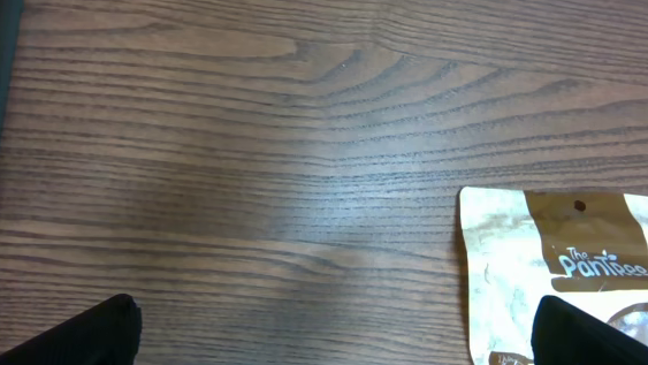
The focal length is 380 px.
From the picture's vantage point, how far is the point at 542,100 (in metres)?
0.24

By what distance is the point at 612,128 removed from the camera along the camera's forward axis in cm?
24.6

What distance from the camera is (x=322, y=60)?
0.764ft

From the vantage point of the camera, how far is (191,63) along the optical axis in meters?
0.23

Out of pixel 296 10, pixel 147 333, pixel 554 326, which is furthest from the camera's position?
pixel 296 10

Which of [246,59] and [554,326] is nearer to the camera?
[554,326]

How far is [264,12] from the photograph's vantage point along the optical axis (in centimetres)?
23.2

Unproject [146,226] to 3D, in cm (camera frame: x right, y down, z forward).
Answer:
(-10.3, 2.5, 21.8)

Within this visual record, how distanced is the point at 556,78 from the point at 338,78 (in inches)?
5.77

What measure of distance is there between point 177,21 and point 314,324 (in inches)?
7.87

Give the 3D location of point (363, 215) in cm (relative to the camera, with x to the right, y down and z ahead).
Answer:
(2.4, 2.0, 22.8)

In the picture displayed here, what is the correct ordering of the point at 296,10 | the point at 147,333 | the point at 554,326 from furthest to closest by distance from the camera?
the point at 296,10 > the point at 147,333 > the point at 554,326

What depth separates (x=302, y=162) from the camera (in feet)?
0.75

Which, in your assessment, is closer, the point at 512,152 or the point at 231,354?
the point at 231,354

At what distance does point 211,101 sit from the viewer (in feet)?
0.74

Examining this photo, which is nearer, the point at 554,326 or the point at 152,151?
the point at 554,326

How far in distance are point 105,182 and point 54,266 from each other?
0.178 feet

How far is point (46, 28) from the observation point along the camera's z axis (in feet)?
0.72

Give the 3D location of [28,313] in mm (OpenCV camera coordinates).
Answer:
(-165, 73, 209)

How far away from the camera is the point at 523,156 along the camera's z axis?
23.9 cm

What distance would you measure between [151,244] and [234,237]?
0.05 metres

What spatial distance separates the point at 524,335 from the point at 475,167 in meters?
0.16

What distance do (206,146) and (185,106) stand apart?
2.7 cm
